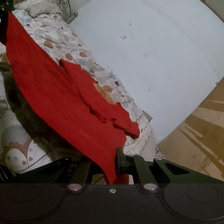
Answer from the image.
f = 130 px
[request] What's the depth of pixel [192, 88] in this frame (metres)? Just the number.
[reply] 1.504
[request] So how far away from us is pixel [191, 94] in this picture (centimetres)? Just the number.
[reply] 151.7
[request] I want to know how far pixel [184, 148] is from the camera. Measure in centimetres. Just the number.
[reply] 105.7
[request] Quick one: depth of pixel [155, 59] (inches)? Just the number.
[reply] 61.4
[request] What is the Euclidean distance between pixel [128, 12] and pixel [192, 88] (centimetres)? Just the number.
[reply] 146.7
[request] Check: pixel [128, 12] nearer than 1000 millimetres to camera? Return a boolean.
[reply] False
